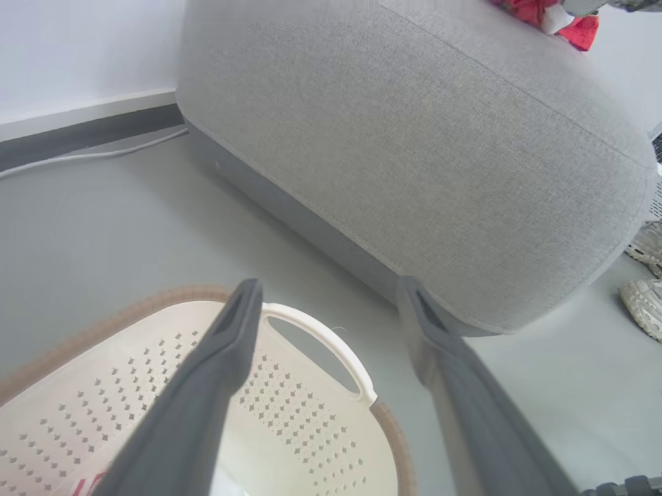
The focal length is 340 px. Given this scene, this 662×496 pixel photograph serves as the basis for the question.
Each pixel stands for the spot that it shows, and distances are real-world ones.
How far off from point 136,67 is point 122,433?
531mm

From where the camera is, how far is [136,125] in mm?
585

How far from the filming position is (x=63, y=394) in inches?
7.97

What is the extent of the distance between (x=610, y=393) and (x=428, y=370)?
69.2cm

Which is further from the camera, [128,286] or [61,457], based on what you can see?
[128,286]

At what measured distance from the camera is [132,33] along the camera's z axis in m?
0.495

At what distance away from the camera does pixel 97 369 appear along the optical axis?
21.7 cm

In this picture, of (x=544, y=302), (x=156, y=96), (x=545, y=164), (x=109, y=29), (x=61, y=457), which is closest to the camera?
(x=61, y=457)

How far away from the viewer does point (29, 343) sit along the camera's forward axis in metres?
0.316

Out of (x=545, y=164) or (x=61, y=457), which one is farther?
(x=545, y=164)

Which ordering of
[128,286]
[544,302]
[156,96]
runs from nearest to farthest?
[544,302]
[128,286]
[156,96]

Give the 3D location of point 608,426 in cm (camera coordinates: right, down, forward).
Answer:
(44.3, 28.4, 49.7)

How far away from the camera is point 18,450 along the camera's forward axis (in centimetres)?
19.1

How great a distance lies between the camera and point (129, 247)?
434 millimetres

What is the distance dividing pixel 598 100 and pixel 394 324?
35.4 centimetres

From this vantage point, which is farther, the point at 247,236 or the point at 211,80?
the point at 247,236

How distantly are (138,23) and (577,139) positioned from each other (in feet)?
1.916

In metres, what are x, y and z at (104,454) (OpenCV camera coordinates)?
(-0.190, 0.173, 0.268)

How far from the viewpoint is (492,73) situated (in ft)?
0.955

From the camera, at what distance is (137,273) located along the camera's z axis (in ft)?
1.355

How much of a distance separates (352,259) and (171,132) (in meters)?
0.444

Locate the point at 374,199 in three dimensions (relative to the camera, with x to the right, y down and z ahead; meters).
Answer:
(0.047, -0.053, 0.368)

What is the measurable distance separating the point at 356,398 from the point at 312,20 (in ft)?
1.138
